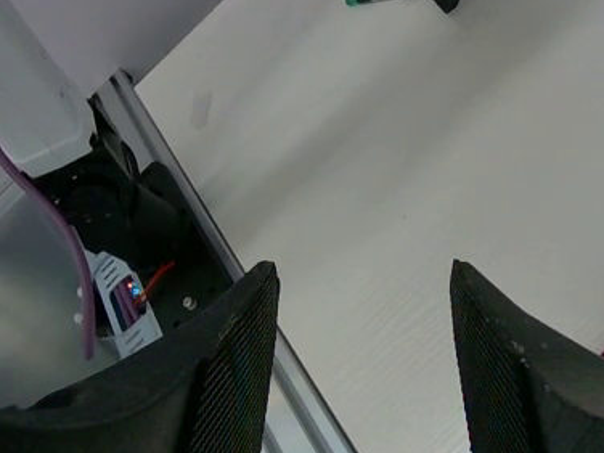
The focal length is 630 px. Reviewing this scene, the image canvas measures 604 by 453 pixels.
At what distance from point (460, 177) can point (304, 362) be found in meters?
0.170

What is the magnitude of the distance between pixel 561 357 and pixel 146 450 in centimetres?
5.7

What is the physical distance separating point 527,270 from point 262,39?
39.4cm

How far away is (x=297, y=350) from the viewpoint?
1.489ft

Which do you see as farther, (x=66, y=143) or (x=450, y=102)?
(x=450, y=102)

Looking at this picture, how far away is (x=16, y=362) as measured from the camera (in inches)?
24.98

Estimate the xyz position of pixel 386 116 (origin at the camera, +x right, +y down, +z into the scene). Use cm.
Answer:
(6.9, -9.0, 50.5)

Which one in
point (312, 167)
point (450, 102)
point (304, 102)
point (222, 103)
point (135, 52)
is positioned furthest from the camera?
point (135, 52)

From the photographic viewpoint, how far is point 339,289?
457 millimetres

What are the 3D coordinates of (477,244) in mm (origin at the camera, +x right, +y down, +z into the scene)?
(116, 12, 408)

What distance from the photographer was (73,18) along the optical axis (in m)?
0.732

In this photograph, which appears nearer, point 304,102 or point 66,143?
point 66,143

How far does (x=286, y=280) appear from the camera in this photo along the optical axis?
0.489 metres

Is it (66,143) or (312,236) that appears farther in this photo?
(312,236)

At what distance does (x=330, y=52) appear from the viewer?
1.907 feet

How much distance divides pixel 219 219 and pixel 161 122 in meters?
0.177

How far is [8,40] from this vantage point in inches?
15.46

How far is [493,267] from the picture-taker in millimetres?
394

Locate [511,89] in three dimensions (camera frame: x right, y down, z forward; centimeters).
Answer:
(15.5, -10.1, 44.6)

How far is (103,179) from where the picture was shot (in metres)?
0.474

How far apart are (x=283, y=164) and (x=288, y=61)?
12.3 centimetres

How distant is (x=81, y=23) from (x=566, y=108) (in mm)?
566

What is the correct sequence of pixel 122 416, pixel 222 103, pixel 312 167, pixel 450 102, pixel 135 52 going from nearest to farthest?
pixel 122 416 < pixel 450 102 < pixel 312 167 < pixel 222 103 < pixel 135 52
